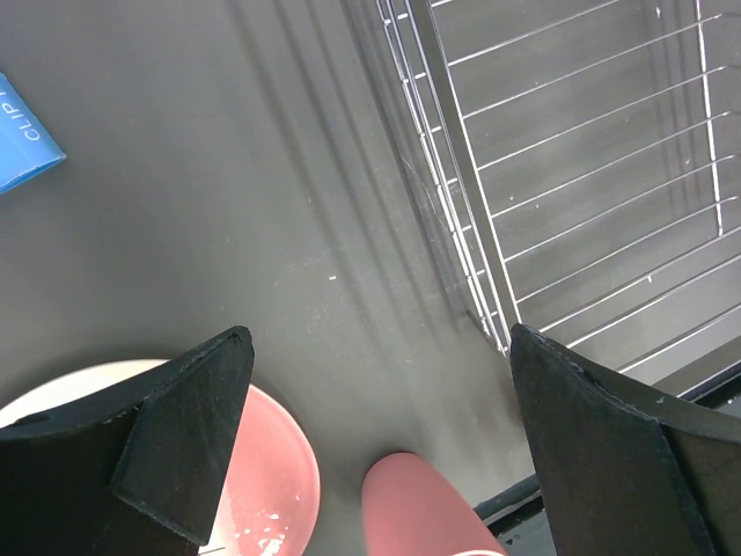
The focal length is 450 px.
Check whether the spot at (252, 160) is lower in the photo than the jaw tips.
No

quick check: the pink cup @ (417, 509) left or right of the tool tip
Right

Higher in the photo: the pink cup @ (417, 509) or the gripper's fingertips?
The gripper's fingertips

